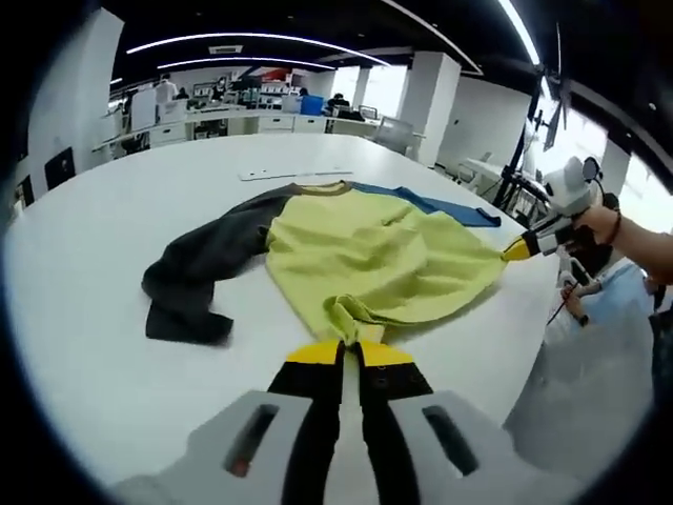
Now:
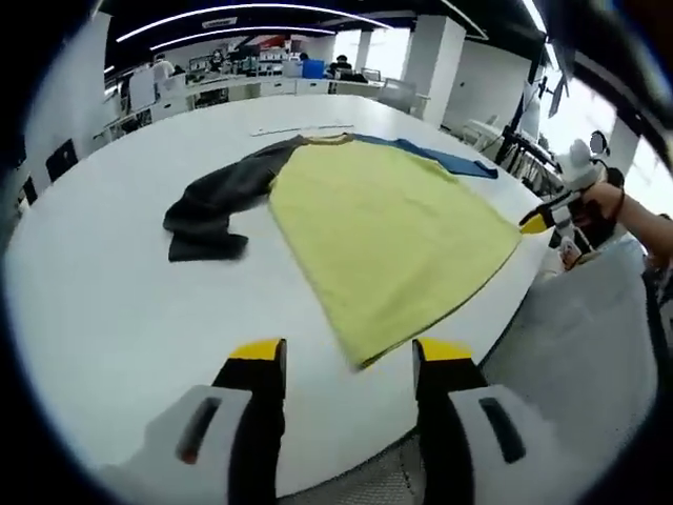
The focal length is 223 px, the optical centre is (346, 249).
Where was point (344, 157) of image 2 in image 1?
[342, 213]
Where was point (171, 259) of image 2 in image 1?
[148, 334]
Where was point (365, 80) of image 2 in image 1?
[362, 118]
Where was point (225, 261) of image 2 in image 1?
[207, 345]
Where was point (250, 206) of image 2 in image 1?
[239, 270]
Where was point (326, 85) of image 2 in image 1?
[323, 122]
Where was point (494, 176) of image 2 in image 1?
[497, 224]
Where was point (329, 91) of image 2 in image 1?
[326, 128]
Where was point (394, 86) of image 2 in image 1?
[390, 125]
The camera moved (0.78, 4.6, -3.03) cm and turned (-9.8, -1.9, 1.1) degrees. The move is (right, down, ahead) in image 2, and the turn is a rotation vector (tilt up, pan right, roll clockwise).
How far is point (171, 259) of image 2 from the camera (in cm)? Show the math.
In image 1: (148, 334)
Lens distortion: too large to triangulate
Depth ≈ 18.7 cm
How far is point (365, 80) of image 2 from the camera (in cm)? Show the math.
In image 1: (362, 118)
Lens distortion: too large to triangulate
Depth ≈ 226.4 cm
